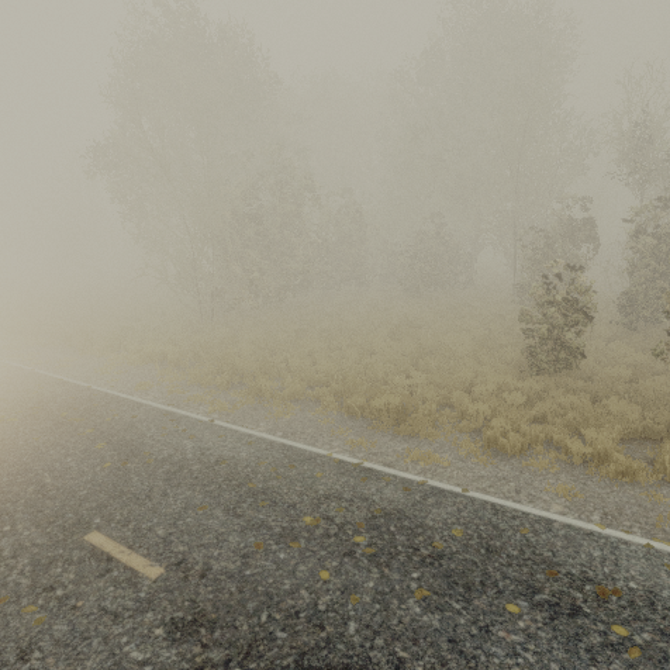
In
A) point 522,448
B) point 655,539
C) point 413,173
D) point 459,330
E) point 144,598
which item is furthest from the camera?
point 413,173

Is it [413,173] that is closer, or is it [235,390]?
[235,390]

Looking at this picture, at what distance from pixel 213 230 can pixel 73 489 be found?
15.6 m

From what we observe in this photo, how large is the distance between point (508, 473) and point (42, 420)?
9832 mm

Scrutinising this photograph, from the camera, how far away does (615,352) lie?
1358cm

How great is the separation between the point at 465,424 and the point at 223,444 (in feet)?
16.1

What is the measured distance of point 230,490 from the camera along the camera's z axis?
7.02 metres

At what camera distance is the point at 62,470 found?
25.8ft

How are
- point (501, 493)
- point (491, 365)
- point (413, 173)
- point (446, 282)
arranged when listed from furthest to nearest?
point (413, 173), point (446, 282), point (491, 365), point (501, 493)

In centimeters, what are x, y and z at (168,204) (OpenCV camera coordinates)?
(-967, -751, 2759)

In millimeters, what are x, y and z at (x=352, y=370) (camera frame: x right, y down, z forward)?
(549, 1086, 13164)

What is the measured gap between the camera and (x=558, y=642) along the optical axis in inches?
159

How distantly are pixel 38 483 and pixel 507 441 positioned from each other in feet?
26.5

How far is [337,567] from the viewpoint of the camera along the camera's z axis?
5.21 m

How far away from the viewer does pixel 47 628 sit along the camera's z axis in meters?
4.63

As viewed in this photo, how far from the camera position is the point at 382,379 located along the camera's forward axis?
12393 millimetres

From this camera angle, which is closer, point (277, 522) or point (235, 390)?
point (277, 522)

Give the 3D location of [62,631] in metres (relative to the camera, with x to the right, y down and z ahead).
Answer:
(-2.79, 3.06, 4.58)

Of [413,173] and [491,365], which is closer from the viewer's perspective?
[491,365]

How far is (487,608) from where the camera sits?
449cm

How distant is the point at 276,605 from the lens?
4696mm

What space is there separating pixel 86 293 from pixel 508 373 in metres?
27.3
